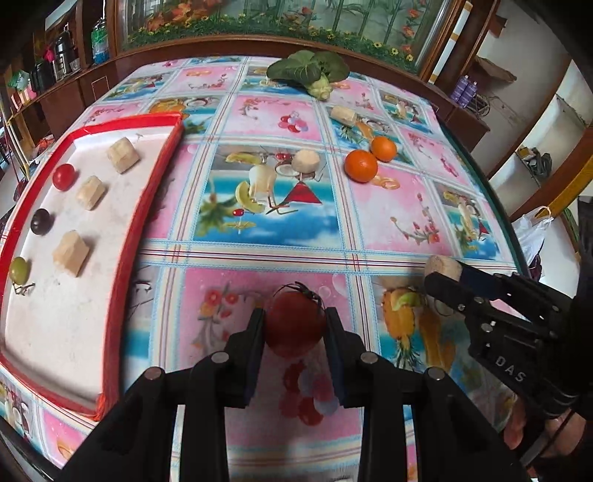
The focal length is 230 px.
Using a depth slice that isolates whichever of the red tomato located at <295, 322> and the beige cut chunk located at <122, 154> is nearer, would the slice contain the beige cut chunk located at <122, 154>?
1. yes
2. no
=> 2. no
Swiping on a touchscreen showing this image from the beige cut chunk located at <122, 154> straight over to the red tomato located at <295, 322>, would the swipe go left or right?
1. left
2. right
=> 2. right
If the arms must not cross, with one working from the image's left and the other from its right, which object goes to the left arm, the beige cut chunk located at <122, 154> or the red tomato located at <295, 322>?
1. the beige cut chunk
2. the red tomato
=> 1. the beige cut chunk
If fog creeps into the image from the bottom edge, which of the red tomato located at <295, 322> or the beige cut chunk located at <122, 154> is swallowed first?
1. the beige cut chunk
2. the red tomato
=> 2. the red tomato
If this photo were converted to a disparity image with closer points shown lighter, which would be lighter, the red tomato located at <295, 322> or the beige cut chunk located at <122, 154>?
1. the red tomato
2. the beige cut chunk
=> 1. the red tomato
